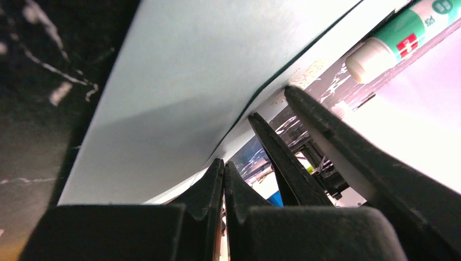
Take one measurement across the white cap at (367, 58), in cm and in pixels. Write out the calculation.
True size ≈ 1.9 cm
Opposite edges: (359, 48), (380, 74)
Size in the image = sqrt((380 - 359)^2 + (74 - 48)^2) = 33 px
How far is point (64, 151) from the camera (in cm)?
5.1
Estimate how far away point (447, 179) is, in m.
0.611
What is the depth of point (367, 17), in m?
0.096
